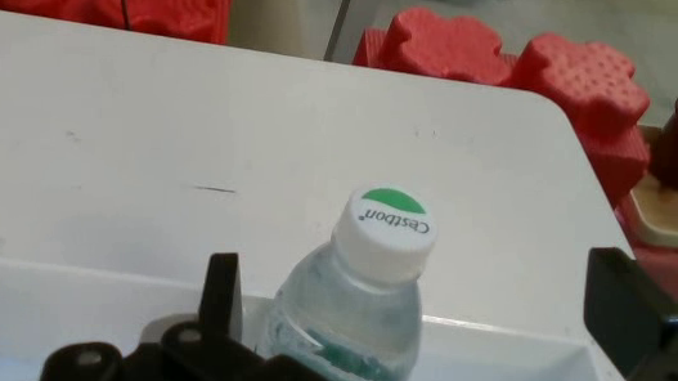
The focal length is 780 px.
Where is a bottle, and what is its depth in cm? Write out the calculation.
Position in the image: (345, 313)
Edge pixels: (304, 260), (419, 310)
Span in pixels = √((419 − 304)² + (310 − 260)²) = 125 px
Actual span ≈ 4.5 cm
Distance from the camera = focal length × actual span ÷ span in pixels = 780 × 4.5 ÷ 125 = 28.1 cm
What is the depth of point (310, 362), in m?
0.283
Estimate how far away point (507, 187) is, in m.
0.583
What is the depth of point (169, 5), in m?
0.761
